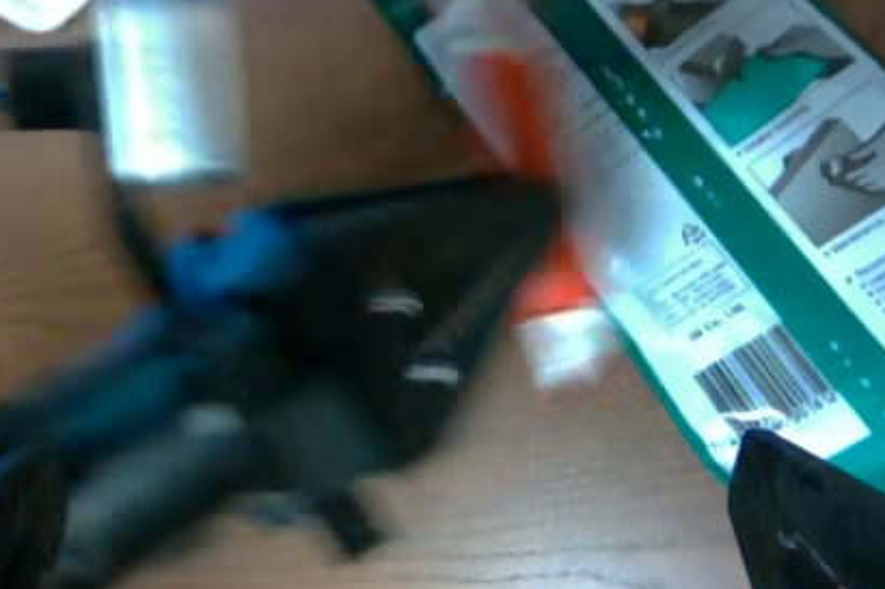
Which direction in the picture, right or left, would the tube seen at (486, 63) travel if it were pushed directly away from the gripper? right
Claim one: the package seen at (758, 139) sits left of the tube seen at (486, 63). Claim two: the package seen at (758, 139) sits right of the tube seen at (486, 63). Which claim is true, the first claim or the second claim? the second claim
